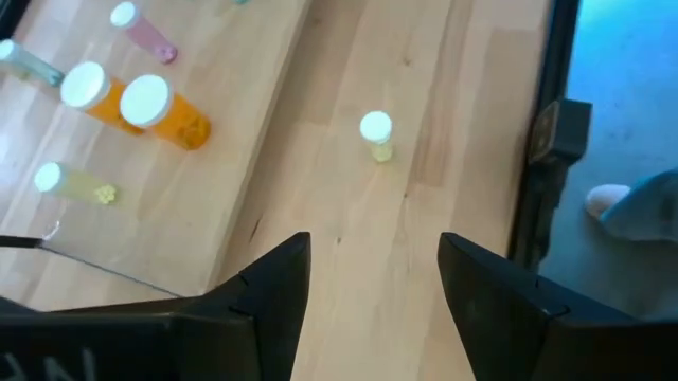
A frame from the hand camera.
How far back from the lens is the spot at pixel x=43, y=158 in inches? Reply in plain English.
The depth at the spot at pixel x=43, y=158 is 17.1 inches.
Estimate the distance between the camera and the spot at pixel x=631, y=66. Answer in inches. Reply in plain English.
Seen from the camera, the spot at pixel x=631, y=66 lies at a depth of 44.0 inches.
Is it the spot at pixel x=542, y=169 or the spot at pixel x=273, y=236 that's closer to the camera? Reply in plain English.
Comparing the spot at pixel x=542, y=169 with the spot at pixel x=273, y=236, the nearer to the camera is the spot at pixel x=542, y=169.
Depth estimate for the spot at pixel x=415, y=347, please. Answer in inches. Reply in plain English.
The z-distance from the camera to the spot at pixel x=415, y=347 is 11.6 inches.
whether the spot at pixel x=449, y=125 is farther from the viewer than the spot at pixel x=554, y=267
Nope.
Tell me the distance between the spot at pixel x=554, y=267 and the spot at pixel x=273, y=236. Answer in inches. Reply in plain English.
The direct distance between the spot at pixel x=554, y=267 and the spot at pixel x=273, y=236 works out to 38.1 inches.
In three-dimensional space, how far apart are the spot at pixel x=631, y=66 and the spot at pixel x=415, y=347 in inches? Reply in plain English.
A string stretched from the spot at pixel x=631, y=66 to the spot at pixel x=415, y=347 would measure 52.5 inches.
